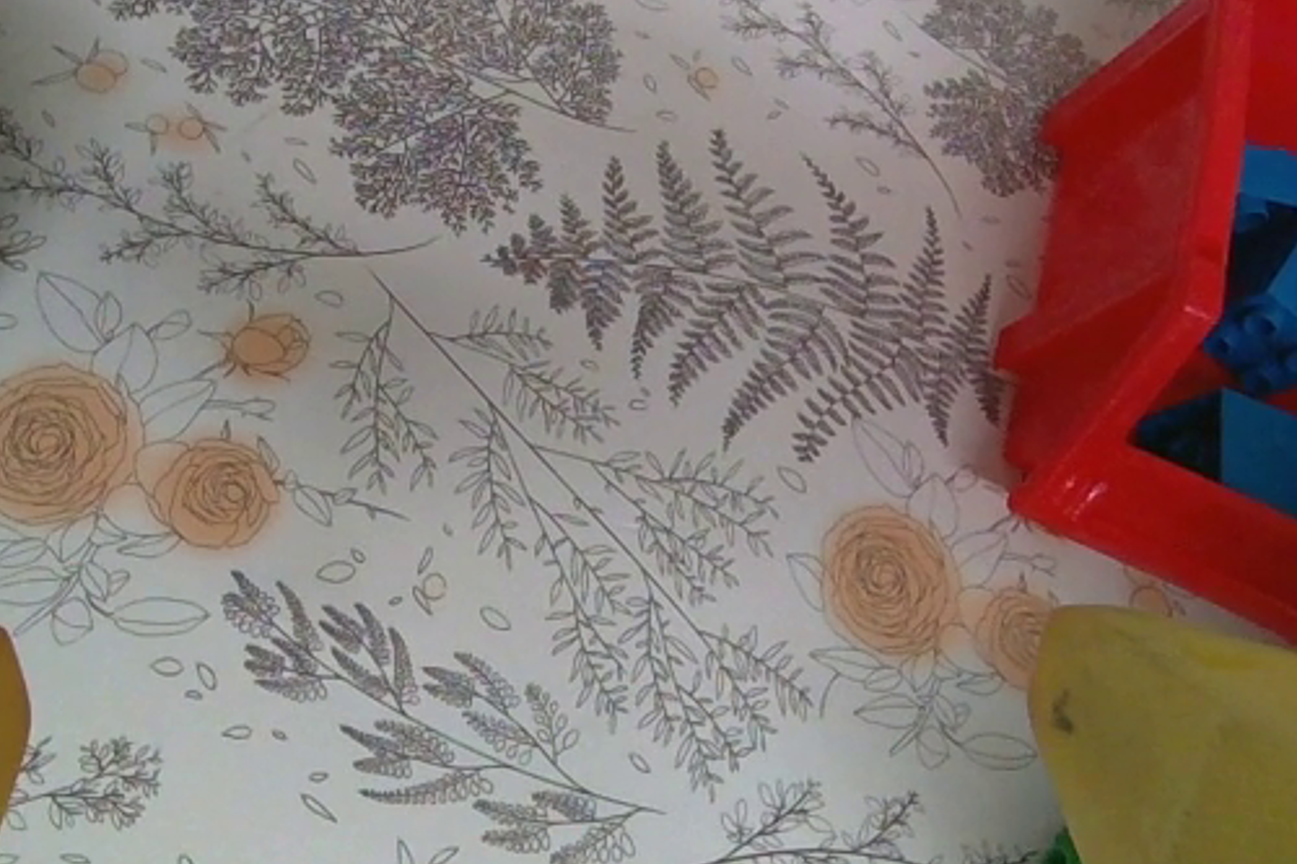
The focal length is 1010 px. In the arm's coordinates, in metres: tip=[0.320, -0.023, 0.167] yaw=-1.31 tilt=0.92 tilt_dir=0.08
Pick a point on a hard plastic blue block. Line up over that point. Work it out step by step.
Hard plastic blue block: at (1272, 452)
Spot straight below the gripper: (368, 737)
Gap right in the image: about 0.233 m
Gap up in the image: about 0.068 m
Image right, in the arm's axes = (cos(yaw), sin(yaw)) = (cos(-1.31), sin(-1.31)) = (0.258, -0.966)
Image up, in the arm's axes = (-sin(yaw), cos(yaw)) = (0.966, 0.258)
Move = gap right * image right + gap up * image up = 0.233 * (0.258, -0.966) + 0.068 * (0.966, 0.258) = (0.126, -0.208) m
Target = tip + move = (0.320, -0.023) + (0.126, -0.208) = (0.446, -0.231) m
Length of the move = sqrt(0.126^2 + (-0.208)^2) = 0.243 m
Lined up before the move (within 0.02 m)? 0.243 >= 0.02, so no
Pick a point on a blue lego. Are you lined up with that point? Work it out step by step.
Blue lego: at (1267, 336)
Spot straight below the gripper: (368, 737)
Gap right in the image: about 0.255 m
Gap up in the image: about 0.108 m
Image right, in the arm's axes = (cos(yaw), sin(yaw)) = (cos(-1.31), sin(-1.31)) = (0.258, -0.966)
Image up, in the arm's axes = (-sin(yaw), cos(yaw)) = (0.966, 0.258)
Move = gap right * image right + gap up * image up = 0.255 * (0.258, -0.966) + 0.108 * (0.966, 0.258) = (0.170, -0.218) m
Target = tip + move = (0.320, -0.023) + (0.170, -0.218) = (0.490, -0.241) m
Length of the move = sqrt(0.170^2 + (-0.218)^2) = 0.276 m
Lined up (within 0.02 m)? 0.276 >= 0.02, so no
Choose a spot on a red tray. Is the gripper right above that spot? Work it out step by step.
Red tray: at (1228, 76)
Spot straight below the gripper: (368, 737)
Gap right in the image: about 0.203 m
Gap up in the image: about 0.152 m
Image right, in the arm's axes = (cos(yaw), sin(yaw)) = (cos(-1.31), sin(-1.31)) = (0.258, -0.966)
Image up, in the arm's axes = (-sin(yaw), cos(yaw)) = (0.966, 0.258)
Move = gap right * image right + gap up * image up = 0.203 * (0.258, -0.966) + 0.152 * (0.966, 0.258) = (0.199, -0.157) m
Target = tip + move = (0.320, -0.023) + (0.199, -0.157) = (0.519, -0.180) m
Length of the move = sqrt(0.199^2 + (-0.157)^2) = 0.253 m
Lined up (within 0.02 m)? 0.253 >= 0.02, so no
